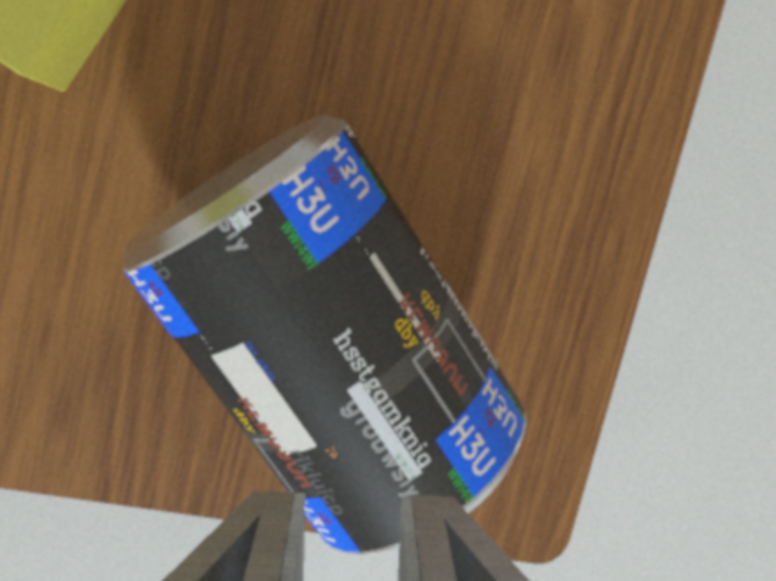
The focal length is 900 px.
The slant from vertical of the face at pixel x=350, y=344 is 86 degrees.
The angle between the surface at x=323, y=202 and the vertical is 64 degrees.
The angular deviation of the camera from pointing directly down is 17 degrees.
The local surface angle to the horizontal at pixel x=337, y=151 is 49 degrees.
